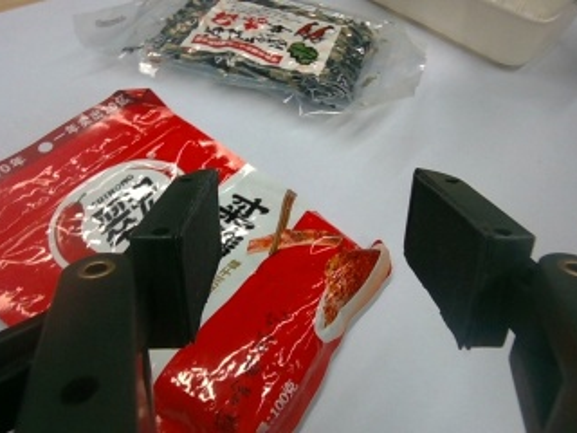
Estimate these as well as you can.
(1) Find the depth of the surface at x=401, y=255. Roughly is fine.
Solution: Roughly 9 inches.
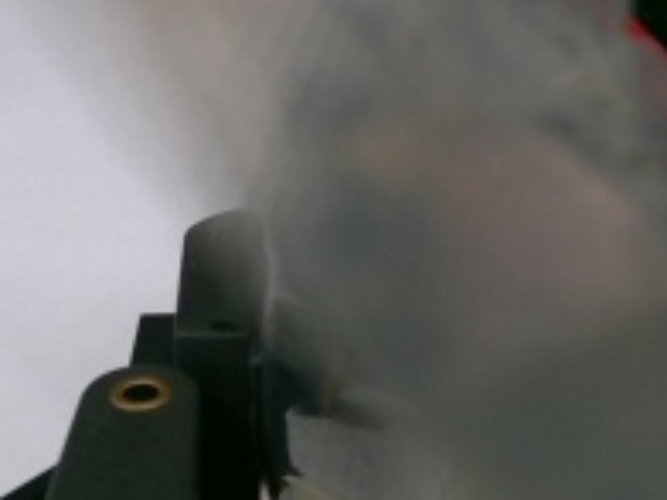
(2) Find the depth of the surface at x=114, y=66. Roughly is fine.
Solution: Roughly 19 inches.
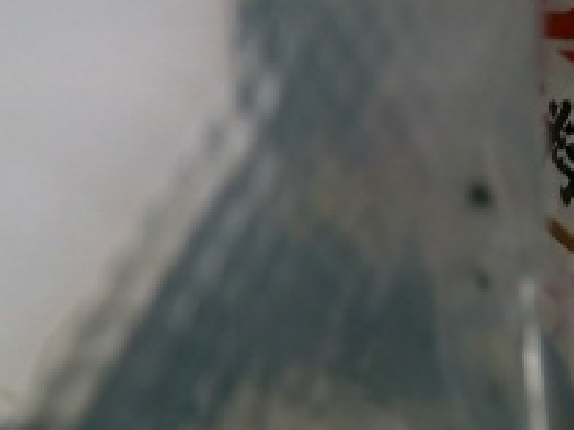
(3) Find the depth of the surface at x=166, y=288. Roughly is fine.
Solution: Roughly 11 inches.
